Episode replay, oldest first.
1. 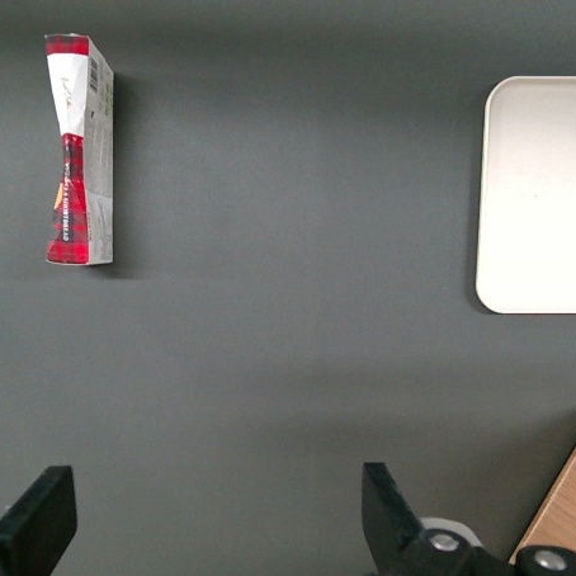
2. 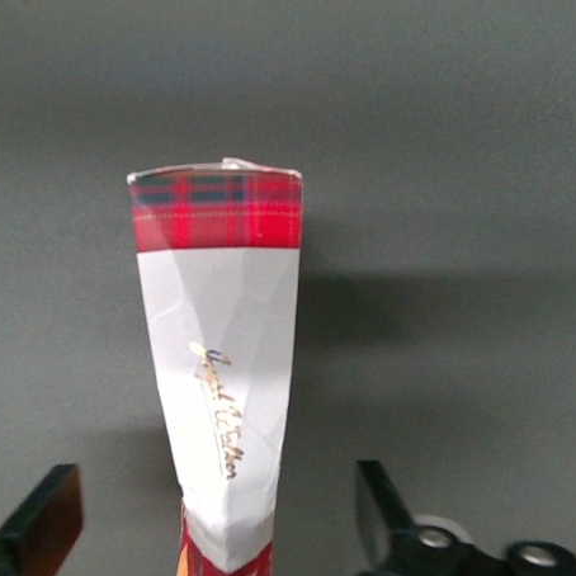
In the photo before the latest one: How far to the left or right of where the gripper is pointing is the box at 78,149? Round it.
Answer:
Left 0.15 m.
